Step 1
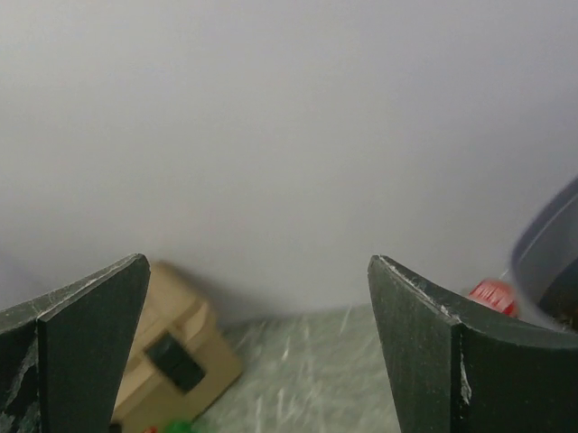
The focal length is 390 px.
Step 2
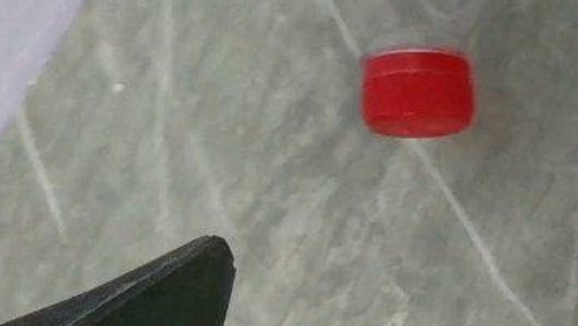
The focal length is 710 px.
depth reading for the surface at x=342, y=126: 9.7 inches.
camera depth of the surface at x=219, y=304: 6.0 inches.
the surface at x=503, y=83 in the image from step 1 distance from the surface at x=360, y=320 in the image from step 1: 17.6 inches.
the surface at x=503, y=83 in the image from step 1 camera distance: 19.3 inches.
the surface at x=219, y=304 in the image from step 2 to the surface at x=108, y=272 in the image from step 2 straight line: 6.2 inches.
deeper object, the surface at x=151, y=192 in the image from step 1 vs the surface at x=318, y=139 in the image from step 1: The surface at x=151, y=192 in the image from step 1.
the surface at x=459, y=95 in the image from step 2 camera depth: 7.4 inches.
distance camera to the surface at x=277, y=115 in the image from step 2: 10.3 inches.
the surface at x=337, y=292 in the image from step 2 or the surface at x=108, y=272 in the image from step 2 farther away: The surface at x=108, y=272 in the image from step 2.
